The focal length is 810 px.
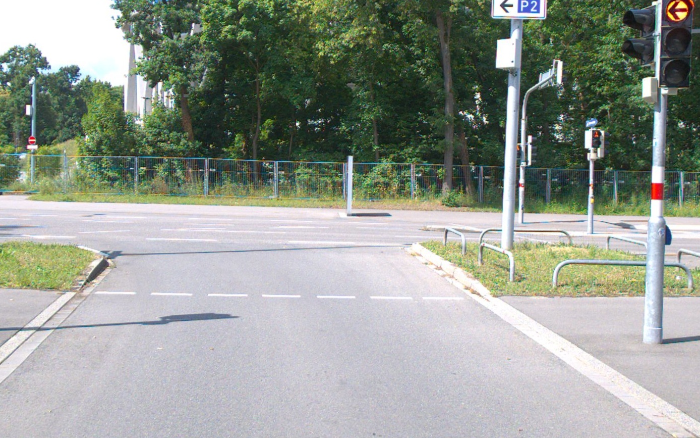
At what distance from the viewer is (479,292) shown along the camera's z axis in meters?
10.9

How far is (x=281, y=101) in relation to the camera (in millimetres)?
46828

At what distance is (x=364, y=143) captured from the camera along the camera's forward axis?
143 ft

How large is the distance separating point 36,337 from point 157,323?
4.08 feet

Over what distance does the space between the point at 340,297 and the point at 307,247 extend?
5879 millimetres

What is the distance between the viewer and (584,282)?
36.9 feet

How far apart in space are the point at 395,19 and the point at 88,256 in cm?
3198

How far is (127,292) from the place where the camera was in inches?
405

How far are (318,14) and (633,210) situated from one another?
18552 mm

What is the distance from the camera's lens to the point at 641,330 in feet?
27.5

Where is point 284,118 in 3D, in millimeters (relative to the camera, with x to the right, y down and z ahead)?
(-3671, -5386, 45636)

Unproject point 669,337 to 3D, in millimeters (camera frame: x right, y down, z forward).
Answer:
(3119, 1099, 8067)

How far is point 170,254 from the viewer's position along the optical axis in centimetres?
1476

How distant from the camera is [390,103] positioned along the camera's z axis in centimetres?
4392

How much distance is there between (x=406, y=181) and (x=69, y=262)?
32.1 metres

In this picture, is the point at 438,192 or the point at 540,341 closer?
the point at 540,341

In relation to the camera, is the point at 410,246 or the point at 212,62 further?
the point at 212,62

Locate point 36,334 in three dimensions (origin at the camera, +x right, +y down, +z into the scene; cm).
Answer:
(-294, 103, 762)

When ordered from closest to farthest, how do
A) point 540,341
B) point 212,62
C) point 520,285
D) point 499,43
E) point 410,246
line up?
point 540,341 → point 520,285 → point 410,246 → point 212,62 → point 499,43

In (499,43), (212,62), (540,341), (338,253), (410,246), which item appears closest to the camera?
(540,341)

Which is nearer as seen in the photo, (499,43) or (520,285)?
(520,285)

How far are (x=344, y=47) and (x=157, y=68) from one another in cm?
980

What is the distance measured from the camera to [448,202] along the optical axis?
3950cm
